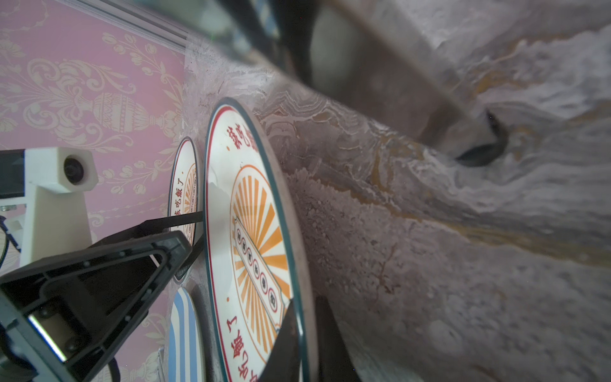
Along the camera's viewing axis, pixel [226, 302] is 19.1 centimeters out.
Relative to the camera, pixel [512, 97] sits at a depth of 6.7 centimeters.
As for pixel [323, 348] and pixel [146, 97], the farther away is pixel [146, 97].
